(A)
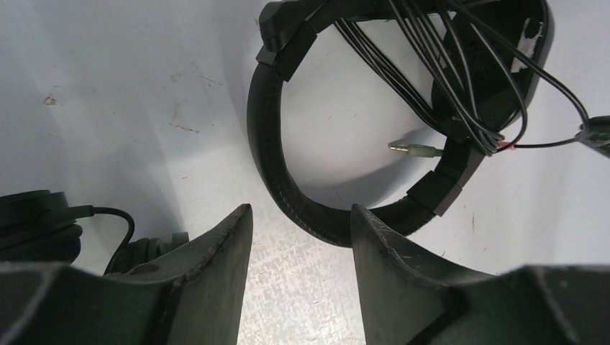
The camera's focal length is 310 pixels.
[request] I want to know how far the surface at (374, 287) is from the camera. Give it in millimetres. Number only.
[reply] 100
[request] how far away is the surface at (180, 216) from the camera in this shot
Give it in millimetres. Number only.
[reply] 174
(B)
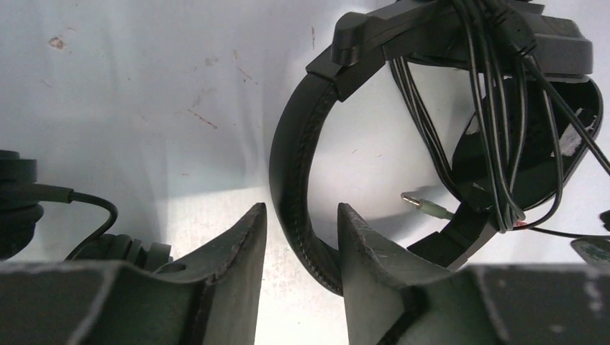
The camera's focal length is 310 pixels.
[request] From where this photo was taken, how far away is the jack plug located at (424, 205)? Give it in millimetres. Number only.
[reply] 212
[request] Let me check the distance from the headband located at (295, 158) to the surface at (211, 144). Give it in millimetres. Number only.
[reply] 46
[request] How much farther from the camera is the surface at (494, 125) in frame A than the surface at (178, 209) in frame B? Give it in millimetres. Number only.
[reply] 29
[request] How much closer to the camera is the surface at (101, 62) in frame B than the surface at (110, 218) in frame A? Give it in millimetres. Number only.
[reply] 41
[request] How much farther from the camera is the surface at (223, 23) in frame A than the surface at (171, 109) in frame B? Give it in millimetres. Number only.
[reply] 24
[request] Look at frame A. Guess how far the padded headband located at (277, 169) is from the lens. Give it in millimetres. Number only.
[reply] 153
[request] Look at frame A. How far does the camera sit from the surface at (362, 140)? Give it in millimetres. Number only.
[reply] 213
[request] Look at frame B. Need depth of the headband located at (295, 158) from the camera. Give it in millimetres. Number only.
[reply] 126
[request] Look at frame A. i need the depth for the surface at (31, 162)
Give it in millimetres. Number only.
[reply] 140
